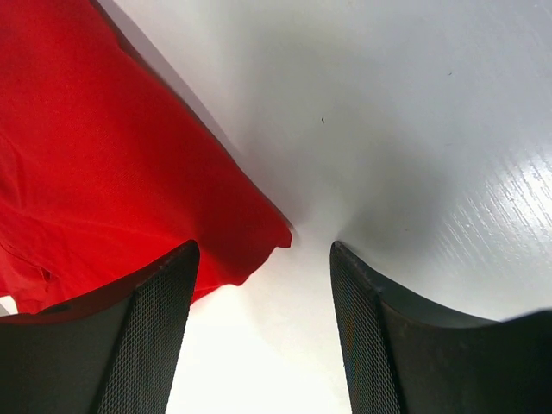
### Would you say the spot at pixel <271, 318> lies more than 9.2 centimeters from where the camera is?
Yes.

### Which one is less deep in the scene, the spot at pixel <88, 175> or the spot at pixel <390, 53>?
The spot at pixel <390, 53>.

### Camera-to-spot at pixel <102, 50> range (cm)?
13.7 centimeters.

### Calculate the distance from the spot at pixel <271, 318> to the spot at pixel <33, 75>. Give it in cm.
16.9 centimeters.

### how far away is the spot at pixel <102, 50> from the spot at pixel <88, 175>
Give it in cm.
6.0 centimeters.

### In the actual world, the spot at pixel <48, 247> is how far from the spot at pixel <390, 53> (cm)?
23.1 centimeters.

